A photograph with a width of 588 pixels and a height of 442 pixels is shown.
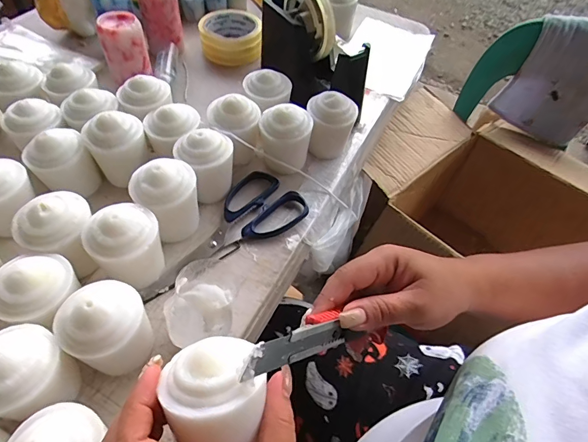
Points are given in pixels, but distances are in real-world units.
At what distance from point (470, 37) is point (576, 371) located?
8.006ft

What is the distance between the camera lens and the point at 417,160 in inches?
25.30

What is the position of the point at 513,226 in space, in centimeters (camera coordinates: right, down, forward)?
(43.6, 1.0, 77.6)

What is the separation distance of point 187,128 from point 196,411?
29.6 cm

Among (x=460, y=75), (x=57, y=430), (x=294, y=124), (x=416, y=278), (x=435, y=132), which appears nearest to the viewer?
(x=57, y=430)

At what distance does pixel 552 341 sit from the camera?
23.6 cm

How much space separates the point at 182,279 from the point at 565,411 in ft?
0.826

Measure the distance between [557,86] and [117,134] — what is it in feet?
2.427

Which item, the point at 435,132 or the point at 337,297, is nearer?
the point at 337,297

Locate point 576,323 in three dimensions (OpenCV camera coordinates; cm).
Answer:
(17.5, 6.3, 24.2)

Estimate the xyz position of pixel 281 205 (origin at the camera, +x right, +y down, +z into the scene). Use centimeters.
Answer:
(-1.3, -1.7, 42.1)

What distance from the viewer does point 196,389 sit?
194mm

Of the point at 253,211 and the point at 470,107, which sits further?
the point at 470,107

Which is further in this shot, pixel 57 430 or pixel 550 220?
pixel 550 220

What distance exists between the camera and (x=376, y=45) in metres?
0.696

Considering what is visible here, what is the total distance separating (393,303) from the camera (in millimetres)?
267

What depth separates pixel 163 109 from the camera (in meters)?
0.408

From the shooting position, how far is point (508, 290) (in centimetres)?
30.7

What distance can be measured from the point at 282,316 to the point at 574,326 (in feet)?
1.177

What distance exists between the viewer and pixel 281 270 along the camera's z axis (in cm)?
37.9

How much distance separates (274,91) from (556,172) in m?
0.509

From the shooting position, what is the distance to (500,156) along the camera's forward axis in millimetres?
683

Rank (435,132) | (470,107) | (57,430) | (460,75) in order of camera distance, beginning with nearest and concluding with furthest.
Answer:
(57,430) < (435,132) < (470,107) < (460,75)
